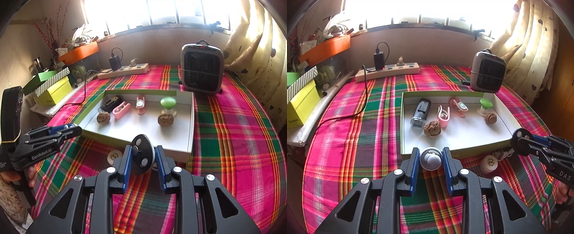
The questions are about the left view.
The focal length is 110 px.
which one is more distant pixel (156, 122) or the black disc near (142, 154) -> pixel (156, 122)
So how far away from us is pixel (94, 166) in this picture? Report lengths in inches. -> about 6.9 in
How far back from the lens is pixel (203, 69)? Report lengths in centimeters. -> about 22.1 cm
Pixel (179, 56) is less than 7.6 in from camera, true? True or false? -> false
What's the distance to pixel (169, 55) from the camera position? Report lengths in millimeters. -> about 497 mm
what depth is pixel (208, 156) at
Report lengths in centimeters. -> about 15.0 cm
